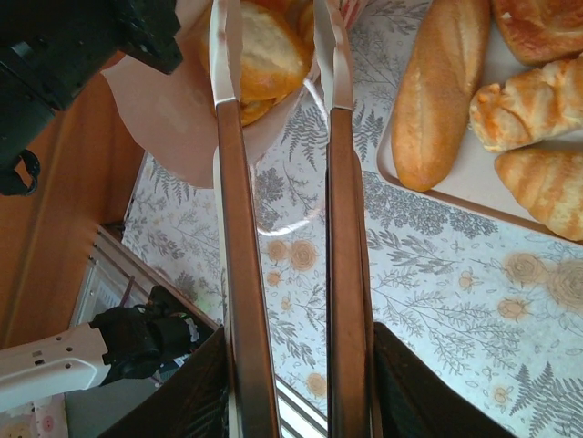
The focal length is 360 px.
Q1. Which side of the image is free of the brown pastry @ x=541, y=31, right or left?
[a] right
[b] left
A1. [b] left

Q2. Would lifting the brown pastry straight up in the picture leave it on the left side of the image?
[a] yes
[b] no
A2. [b] no

